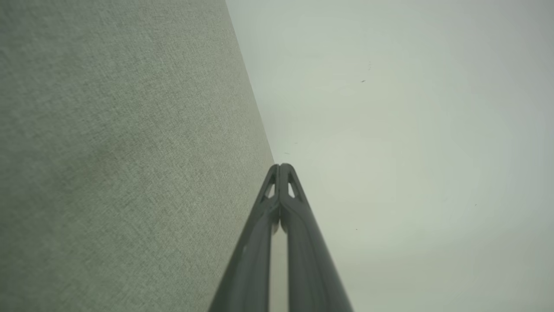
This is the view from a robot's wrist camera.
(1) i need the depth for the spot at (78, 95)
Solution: 126 mm
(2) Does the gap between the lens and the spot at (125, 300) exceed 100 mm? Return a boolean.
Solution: true
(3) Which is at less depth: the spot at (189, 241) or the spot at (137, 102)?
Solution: the spot at (137, 102)
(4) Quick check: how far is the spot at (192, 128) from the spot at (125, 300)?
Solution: 161 mm
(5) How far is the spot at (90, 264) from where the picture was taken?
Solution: 121 mm
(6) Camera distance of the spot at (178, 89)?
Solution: 216 mm
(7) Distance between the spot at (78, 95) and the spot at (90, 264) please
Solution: 105 mm
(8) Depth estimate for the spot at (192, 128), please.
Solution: 227 mm
